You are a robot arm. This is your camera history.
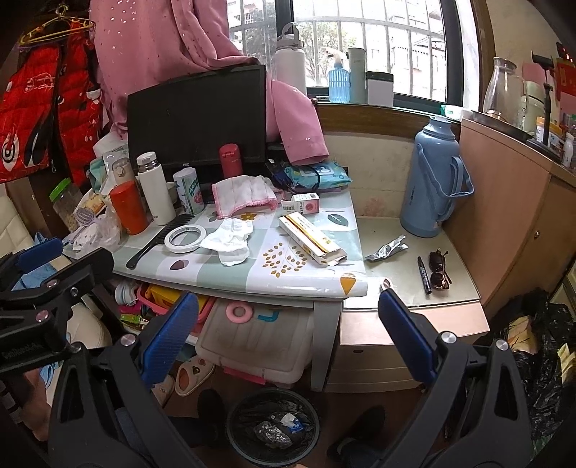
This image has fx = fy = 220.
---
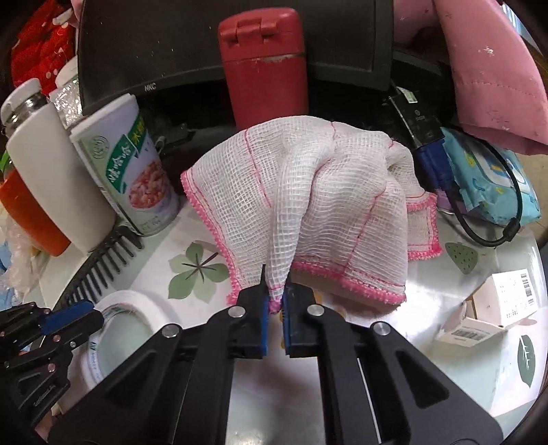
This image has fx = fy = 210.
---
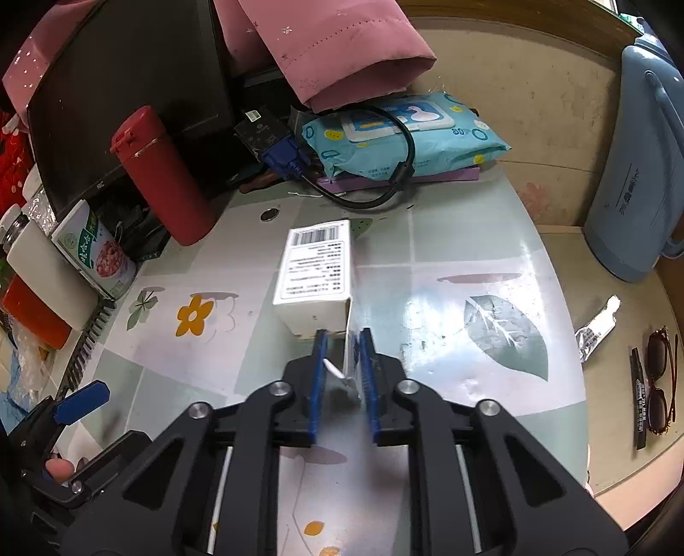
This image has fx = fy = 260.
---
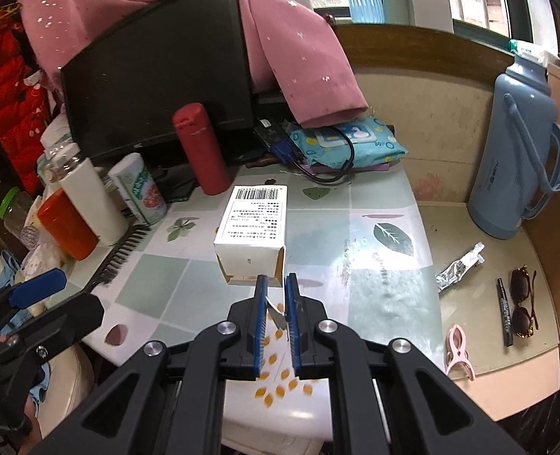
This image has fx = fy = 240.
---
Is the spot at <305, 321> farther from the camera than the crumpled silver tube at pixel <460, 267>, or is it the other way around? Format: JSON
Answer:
{"answer": "crumpled silver tube at pixel <460, 267>"}
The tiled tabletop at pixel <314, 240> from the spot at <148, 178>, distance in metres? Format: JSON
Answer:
{"answer_m": 0.290}
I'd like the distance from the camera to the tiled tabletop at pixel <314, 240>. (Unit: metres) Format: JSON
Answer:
{"answer_m": 0.286}
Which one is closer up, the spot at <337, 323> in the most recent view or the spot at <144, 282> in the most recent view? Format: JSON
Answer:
{"answer": "spot at <337, 323> in the most recent view"}
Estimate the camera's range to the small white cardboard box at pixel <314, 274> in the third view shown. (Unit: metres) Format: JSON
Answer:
{"answer_m": 0.130}
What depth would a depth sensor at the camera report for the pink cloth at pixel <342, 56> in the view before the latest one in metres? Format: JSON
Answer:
{"answer_m": 0.131}
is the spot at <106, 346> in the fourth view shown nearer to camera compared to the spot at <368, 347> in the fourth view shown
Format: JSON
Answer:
{"answer": false}
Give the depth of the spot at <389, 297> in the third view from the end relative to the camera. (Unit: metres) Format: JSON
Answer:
{"answer_m": 0.094}
